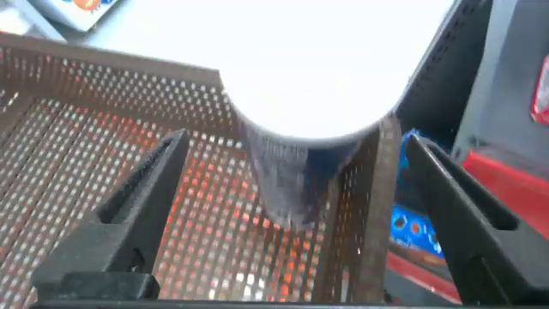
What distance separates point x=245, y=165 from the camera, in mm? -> 300
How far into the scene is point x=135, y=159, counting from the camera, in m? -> 0.305
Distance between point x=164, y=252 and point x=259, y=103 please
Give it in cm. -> 22.8
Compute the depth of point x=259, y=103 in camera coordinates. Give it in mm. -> 92
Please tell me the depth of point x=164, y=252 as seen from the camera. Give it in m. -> 0.266
